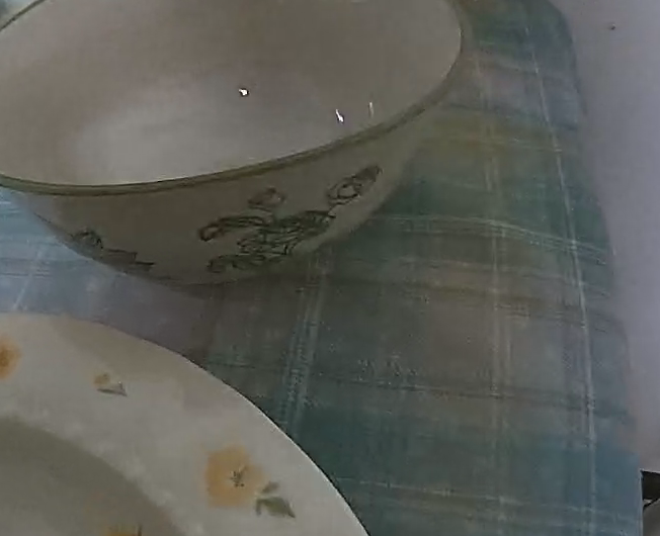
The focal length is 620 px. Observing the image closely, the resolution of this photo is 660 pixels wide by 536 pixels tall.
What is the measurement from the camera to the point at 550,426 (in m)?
0.15

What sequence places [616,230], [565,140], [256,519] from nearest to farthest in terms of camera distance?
[256,519]
[565,140]
[616,230]

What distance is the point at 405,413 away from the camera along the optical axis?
148 mm

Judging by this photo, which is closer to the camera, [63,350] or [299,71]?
[63,350]

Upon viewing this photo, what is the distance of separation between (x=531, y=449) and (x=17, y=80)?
0.16 metres

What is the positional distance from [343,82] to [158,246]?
2.98 inches

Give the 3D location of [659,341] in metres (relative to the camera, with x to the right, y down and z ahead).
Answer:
(0.327, 0.052, 0.558)

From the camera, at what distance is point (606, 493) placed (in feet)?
0.44

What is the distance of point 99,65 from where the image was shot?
0.17m

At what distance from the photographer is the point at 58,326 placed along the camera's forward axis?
12.5cm

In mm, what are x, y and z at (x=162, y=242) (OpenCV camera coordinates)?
(-32, -6, 119)

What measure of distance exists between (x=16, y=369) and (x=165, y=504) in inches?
1.82

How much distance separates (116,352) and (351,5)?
113 mm

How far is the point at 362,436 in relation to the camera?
14.4 centimetres

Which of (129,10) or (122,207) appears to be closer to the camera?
(122,207)

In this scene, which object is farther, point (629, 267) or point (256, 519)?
point (629, 267)

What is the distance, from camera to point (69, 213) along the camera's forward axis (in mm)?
111

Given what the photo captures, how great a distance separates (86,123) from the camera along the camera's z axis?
0.553 ft

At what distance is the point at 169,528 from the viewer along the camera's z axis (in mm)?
101

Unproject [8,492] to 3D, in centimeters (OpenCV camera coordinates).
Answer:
(-6.8, 4.4, 11.3)

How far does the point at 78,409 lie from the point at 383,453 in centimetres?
7.0

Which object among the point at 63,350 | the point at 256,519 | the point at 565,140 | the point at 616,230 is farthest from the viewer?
the point at 616,230

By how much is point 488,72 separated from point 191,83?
0.13 metres
